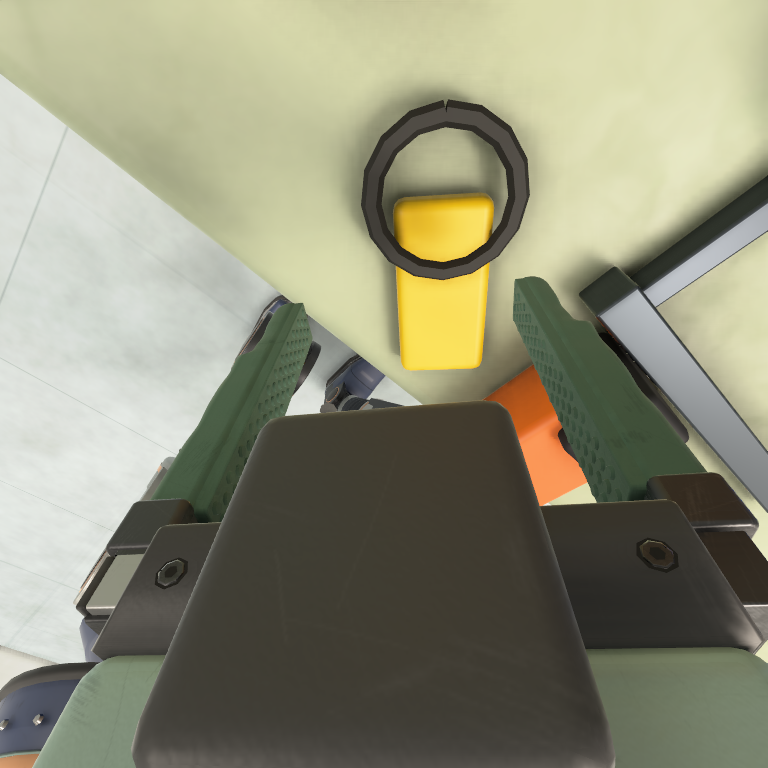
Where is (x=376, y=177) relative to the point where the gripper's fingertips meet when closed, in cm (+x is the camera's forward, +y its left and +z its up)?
(2.5, 1.3, 6.5)

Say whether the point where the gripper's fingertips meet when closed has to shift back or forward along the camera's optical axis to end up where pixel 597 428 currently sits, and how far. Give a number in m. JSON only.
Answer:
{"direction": "back", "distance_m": 0.077}

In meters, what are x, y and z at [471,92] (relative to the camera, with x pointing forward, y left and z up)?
(0.189, -0.040, 0.132)

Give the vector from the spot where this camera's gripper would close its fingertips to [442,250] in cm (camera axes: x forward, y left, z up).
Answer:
(4.8, -2.0, 3.9)

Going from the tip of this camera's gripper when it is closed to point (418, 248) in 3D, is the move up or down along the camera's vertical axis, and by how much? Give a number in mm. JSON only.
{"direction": "up", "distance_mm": 40}

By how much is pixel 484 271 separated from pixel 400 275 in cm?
4.4

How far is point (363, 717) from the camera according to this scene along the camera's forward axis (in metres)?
0.03

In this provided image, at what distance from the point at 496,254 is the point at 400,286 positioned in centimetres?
5.2

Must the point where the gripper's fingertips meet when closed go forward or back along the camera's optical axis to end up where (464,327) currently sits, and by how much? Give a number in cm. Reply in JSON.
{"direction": "forward", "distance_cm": 7.3}

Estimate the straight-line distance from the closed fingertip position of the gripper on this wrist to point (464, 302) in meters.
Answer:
0.07

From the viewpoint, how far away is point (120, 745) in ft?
0.15

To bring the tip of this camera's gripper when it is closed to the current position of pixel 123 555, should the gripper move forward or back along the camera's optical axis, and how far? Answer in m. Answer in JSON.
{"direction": "back", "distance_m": 0.090}

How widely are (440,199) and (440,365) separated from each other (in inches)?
3.70

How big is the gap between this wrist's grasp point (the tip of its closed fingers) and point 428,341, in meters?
0.08

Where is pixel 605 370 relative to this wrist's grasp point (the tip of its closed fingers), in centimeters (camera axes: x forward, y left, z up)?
(-6.3, -4.5, -2.6)

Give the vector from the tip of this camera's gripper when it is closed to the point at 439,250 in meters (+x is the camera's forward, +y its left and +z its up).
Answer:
(0.048, -0.019, 0.039)

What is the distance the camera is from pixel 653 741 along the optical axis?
0.128 feet

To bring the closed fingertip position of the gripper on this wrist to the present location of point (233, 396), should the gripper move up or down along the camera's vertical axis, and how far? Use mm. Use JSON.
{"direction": "down", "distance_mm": 33}

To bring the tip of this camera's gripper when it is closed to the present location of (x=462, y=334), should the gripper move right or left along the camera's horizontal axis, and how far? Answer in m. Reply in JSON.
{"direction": "right", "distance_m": 0.036}

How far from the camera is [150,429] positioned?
4.419ft
